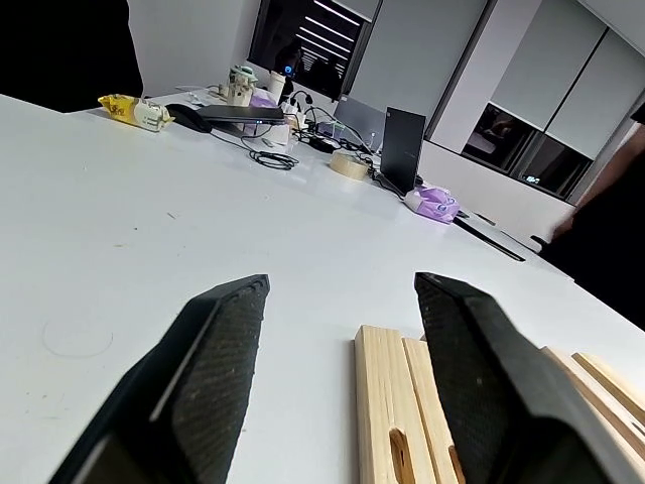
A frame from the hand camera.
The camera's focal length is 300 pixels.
- Please report the distance between the lens and the spot at pixel x=329, y=364.
A. 17.3 inches
B. 8.6 inches
C. 70.6 inches
D. 35.0 inches
- B
- Please determine whether the spot at pixel x=139, y=243 is closer to the camera than the spot at pixel x=96, y=277.
A. No
B. Yes
- A
- Pick the farther one: the spot at pixel x=324, y=338 or the spot at pixel x=462, y=294.
A. the spot at pixel x=462, y=294
B. the spot at pixel x=324, y=338
- B
- What's the camera's distance to the spot at pixel x=163, y=124?
A. 21.7 inches
B. 38.0 inches
- A
- Please tell me the depth of the spot at pixel x=366, y=334 as seen from the camera.
A. 16.9 inches
B. 9.3 inches
- B
- Compute the norm of the vector from the spot at pixel x=462, y=294 to the spot at pixel x=324, y=338.
A. 7.0 inches
B. 12.3 inches
C. 21.6 inches
D. 37.9 inches
- A
